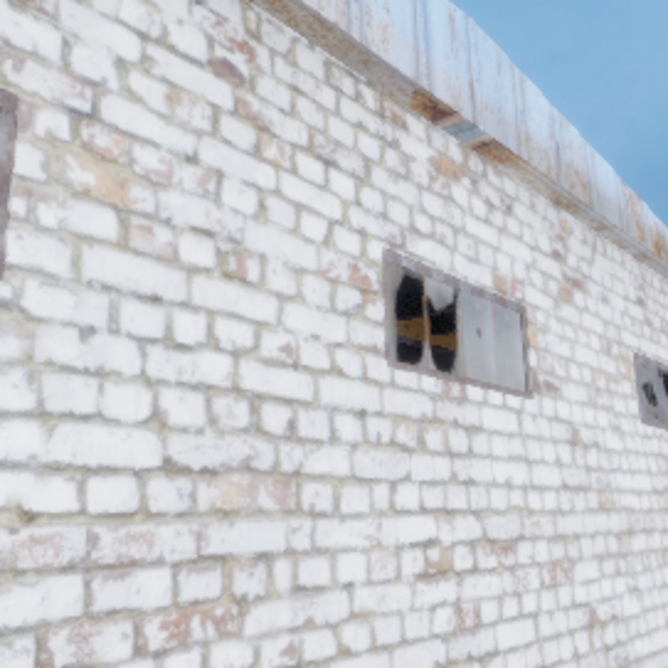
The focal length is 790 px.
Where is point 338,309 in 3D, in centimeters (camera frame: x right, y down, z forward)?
(2, -21, 624)

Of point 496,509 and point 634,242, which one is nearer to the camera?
point 496,509

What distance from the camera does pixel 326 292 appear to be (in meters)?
6.15

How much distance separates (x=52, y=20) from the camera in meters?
4.36

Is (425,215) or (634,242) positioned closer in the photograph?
(425,215)

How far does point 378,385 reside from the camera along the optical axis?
21.4 ft

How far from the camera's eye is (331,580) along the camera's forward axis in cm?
570

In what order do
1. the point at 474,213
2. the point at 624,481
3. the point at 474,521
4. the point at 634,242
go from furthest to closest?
the point at 634,242 > the point at 624,481 > the point at 474,213 > the point at 474,521

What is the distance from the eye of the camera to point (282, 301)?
18.7 feet

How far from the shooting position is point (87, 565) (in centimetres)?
408

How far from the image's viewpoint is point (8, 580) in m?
3.71

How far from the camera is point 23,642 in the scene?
3737 millimetres

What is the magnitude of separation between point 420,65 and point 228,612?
199 inches

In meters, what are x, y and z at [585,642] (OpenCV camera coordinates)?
(2.67, 3.32, 9.05)

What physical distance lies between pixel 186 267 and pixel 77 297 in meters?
0.88

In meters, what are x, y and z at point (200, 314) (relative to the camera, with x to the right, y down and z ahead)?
(-0.87, -0.14, 5.01)

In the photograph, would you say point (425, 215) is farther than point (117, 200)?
Yes

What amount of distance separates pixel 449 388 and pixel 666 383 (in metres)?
8.93

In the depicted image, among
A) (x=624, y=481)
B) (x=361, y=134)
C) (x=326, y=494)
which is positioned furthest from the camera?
(x=624, y=481)

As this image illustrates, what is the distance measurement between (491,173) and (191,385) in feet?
17.4

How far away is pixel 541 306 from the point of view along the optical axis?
9502mm

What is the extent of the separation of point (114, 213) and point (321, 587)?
2952 millimetres

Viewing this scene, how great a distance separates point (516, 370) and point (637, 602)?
12.3ft
